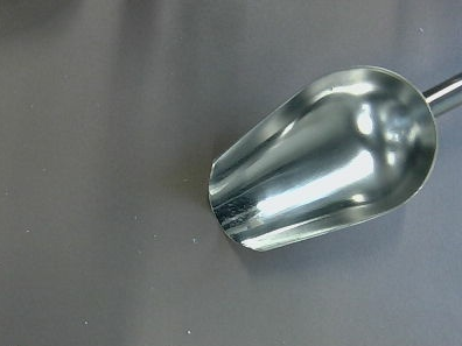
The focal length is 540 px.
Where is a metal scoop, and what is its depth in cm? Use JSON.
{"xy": [343, 154], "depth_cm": 34.8}
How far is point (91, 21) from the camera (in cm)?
38.5
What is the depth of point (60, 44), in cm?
38.3
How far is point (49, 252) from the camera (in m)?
0.370
